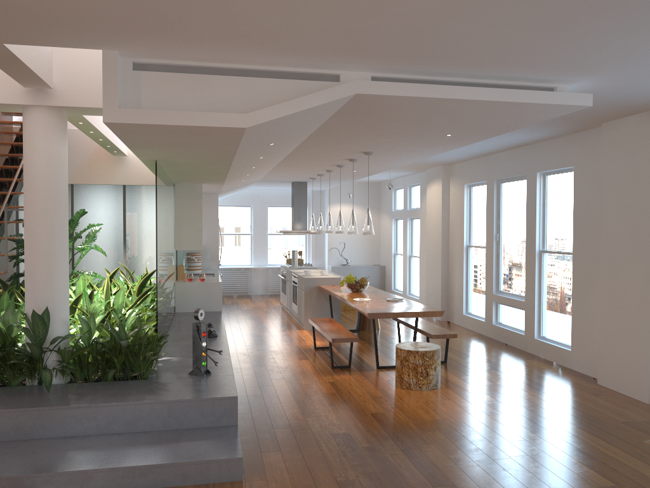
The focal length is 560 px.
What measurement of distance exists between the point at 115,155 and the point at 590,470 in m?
7.50

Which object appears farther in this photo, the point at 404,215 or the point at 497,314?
the point at 404,215

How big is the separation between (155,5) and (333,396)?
386cm

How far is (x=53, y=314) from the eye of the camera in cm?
451

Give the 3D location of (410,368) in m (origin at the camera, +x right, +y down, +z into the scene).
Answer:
(0.85, 1.24, 5.63)

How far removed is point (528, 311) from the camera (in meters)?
7.38

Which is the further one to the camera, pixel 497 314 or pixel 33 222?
pixel 497 314

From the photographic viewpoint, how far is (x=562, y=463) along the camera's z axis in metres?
3.89

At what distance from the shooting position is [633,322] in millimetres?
5394

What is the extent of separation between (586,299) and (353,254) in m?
7.60

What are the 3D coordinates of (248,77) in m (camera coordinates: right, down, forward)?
(-0.51, -1.11, 3.77)

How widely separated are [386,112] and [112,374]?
9.88 ft

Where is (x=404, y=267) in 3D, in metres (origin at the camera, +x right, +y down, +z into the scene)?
(1.69, 0.49, 12.02)

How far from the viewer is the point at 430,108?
13.9 feet

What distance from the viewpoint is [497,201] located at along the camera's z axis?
27.1 feet

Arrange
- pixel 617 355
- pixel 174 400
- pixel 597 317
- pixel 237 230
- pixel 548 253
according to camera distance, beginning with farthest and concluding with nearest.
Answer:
1. pixel 237 230
2. pixel 548 253
3. pixel 597 317
4. pixel 617 355
5. pixel 174 400

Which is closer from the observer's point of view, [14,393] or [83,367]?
[14,393]

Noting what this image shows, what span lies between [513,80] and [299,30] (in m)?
1.84

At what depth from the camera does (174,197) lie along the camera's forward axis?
824cm

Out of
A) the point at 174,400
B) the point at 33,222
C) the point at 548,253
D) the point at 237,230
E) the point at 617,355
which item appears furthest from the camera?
the point at 237,230

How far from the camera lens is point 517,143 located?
724 centimetres

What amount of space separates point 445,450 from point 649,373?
94.8 inches

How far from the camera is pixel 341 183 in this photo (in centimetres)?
1144
